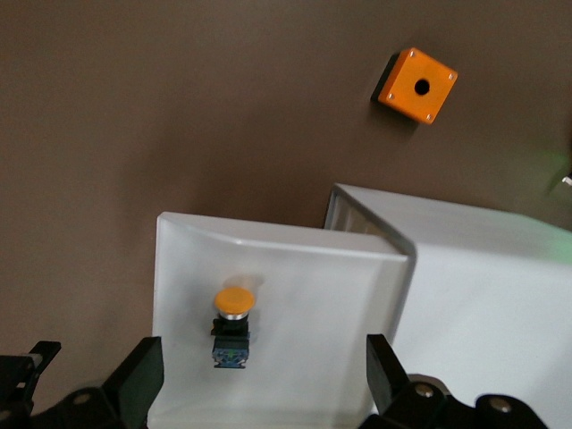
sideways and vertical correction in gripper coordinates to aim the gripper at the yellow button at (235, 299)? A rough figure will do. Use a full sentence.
In the gripper frame, pointing the fingers straight at the yellow button at (235, 299) calls for a shift of 4 cm to the left and 4 cm down.
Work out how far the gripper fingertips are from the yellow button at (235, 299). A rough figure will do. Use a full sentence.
The straight-line distance between the gripper tips and the yellow button at (235, 299) is 16 cm.
